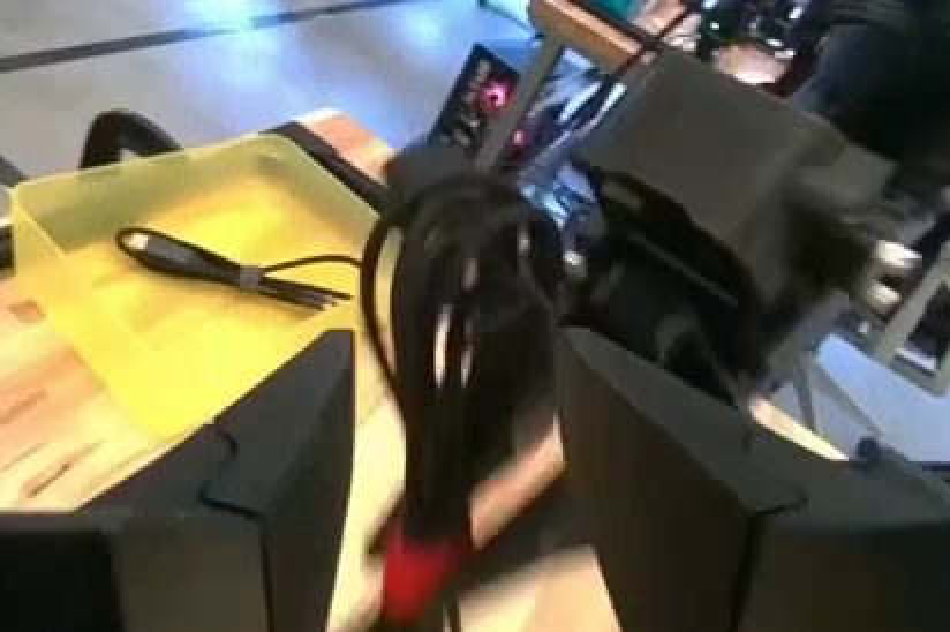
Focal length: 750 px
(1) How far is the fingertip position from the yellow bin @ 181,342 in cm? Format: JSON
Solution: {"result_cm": 44.1}
